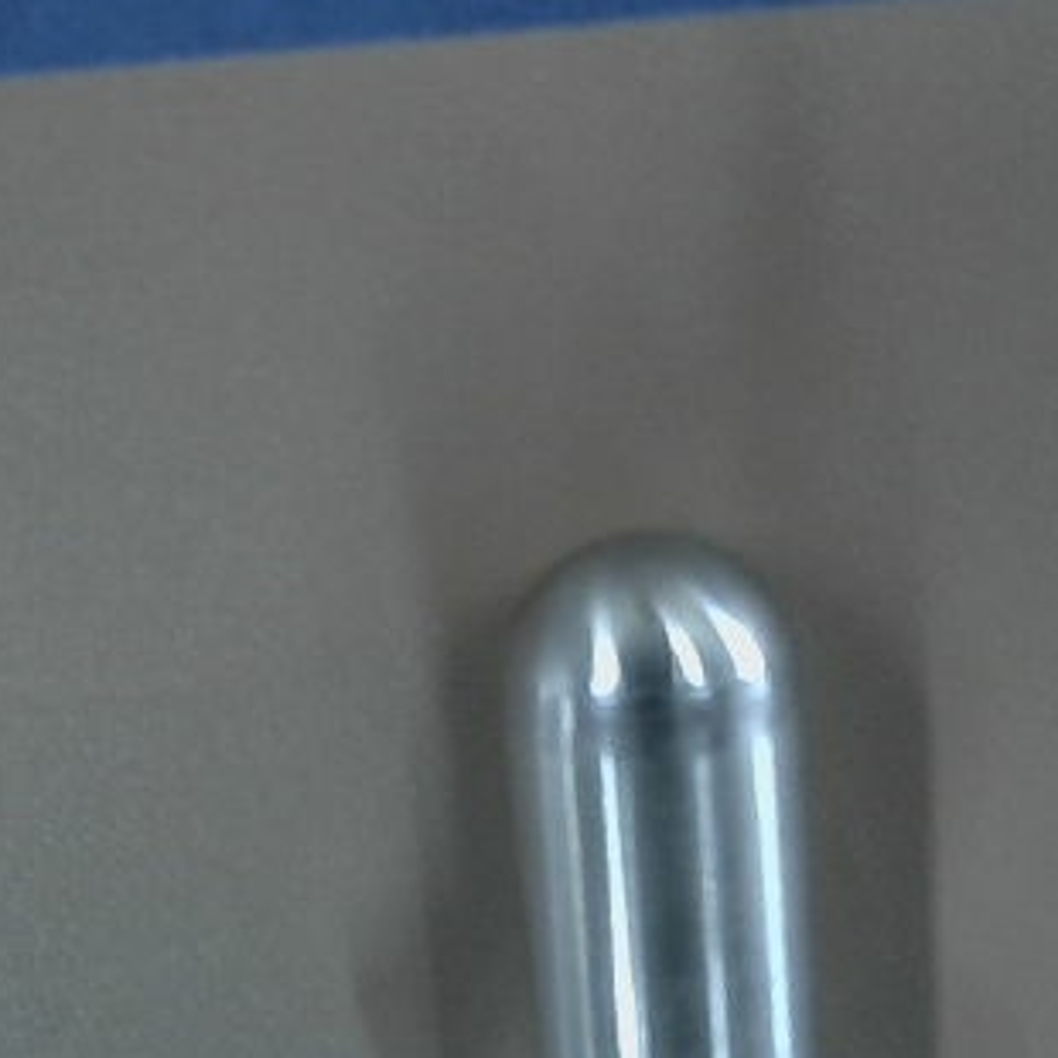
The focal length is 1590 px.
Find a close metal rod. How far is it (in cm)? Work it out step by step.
Pixel: (653, 660)
Edges: (533, 902), (799, 892)
Apparent size = sqrt((799 - 533)**2 + (902 - 892)**2) = 266 px
True size ~ 2.3 cm
Distance from the camera = focal length * true size / apparent size = 1590 * 2.3 / 266 = 13.7 cm
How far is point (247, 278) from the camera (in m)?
0.133
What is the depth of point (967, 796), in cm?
14.7
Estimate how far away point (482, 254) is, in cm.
13.3
